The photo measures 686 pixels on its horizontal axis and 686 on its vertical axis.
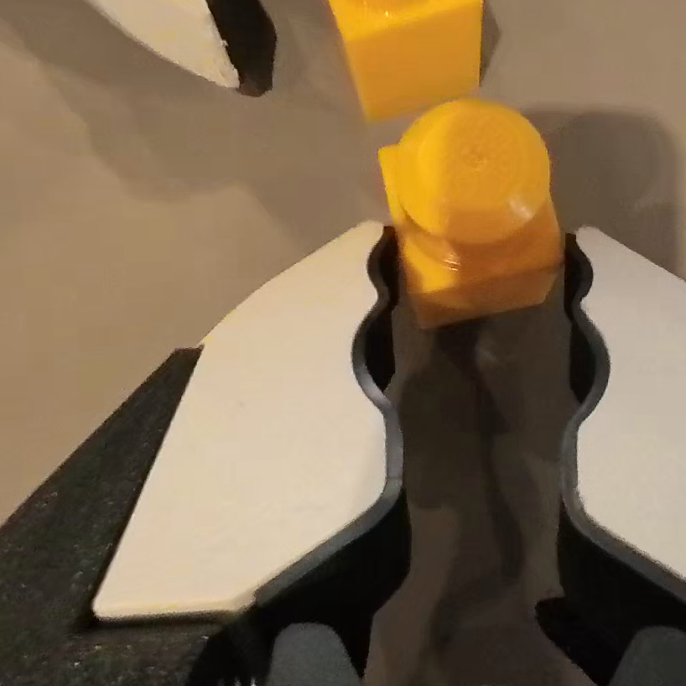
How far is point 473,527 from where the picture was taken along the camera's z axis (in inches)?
6.12

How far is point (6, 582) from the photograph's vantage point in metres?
0.07

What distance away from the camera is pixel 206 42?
6.15 inches

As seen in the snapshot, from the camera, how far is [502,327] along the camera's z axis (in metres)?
0.16

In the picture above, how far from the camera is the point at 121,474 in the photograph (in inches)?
3.27
